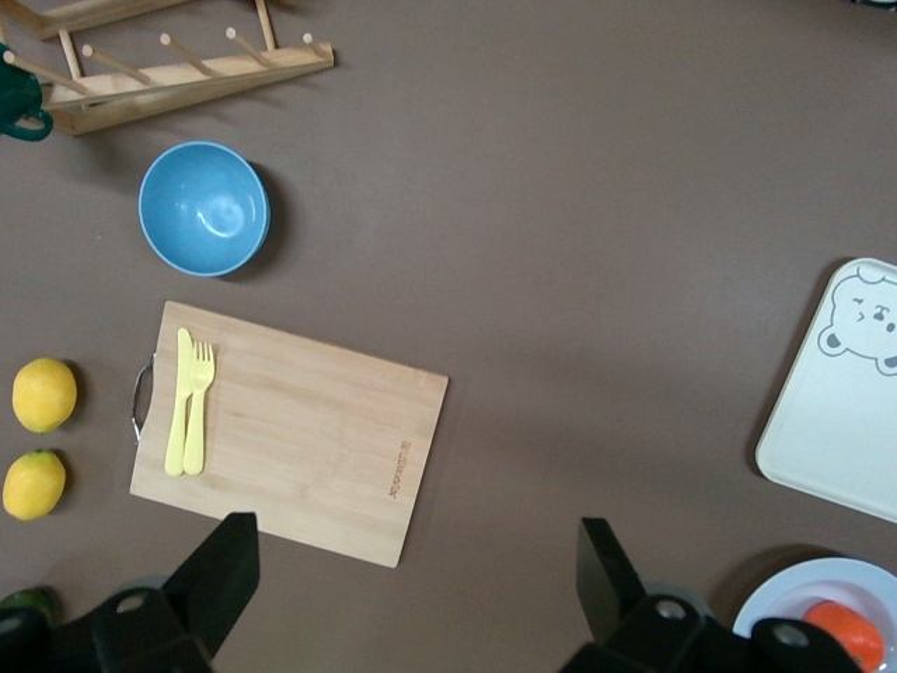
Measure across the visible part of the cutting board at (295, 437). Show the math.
Physical span ≈ 32.4 cm
Endpoints: (152, 398), (422, 473)
Span in the image = √((422 - 152)² + (473 - 398)²) = 280 px
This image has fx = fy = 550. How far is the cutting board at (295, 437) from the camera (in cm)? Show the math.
Depth = focal length × physical span / span in the image = 550 × 32.4 / 280 = 63.6 cm
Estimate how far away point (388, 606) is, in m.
0.658
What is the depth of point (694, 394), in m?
0.614
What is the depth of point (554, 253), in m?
0.598
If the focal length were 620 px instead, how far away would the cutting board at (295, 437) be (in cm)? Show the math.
Depth = focal length × physical span / span in the image = 620 × 32.4 / 280 = 71.7 cm
